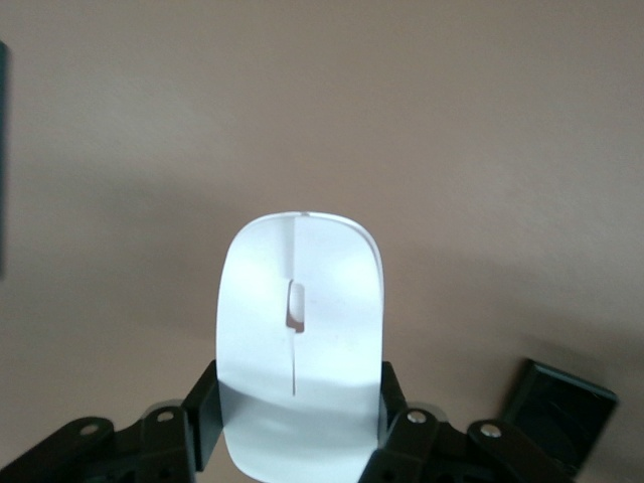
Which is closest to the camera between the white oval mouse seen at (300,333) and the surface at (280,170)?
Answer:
white oval mouse seen at (300,333)
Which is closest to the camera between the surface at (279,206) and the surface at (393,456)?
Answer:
surface at (393,456)
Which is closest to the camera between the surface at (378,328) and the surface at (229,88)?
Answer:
surface at (378,328)
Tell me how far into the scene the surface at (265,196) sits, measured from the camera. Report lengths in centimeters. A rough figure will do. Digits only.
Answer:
32
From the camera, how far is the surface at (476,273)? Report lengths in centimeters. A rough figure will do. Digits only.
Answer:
32
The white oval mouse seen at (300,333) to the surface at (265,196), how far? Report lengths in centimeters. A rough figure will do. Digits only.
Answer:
20
